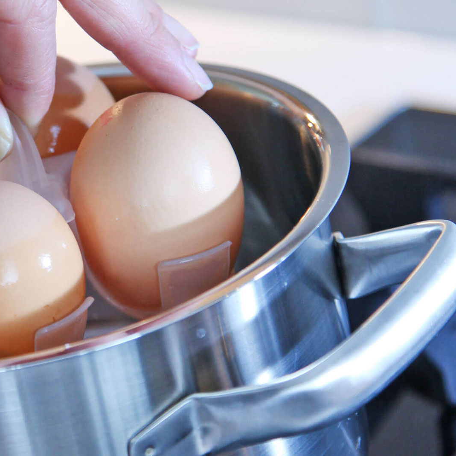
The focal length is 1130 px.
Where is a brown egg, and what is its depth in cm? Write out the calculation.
Position in the image: (153, 194)
Endpoints: (125, 309), (178, 98)
Size in the image = sqrt((178 - 125)^2 + (309 - 98)^2) = 218 px
Real size: about 5.7 cm
Depth = focal length * real size / size in the image = 1130 * 5.7 / 218 = 29.5 cm
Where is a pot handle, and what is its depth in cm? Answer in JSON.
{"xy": [346, 359], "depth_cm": 25.0}
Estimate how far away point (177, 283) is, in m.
0.298
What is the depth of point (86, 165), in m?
0.302
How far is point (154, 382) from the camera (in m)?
0.257
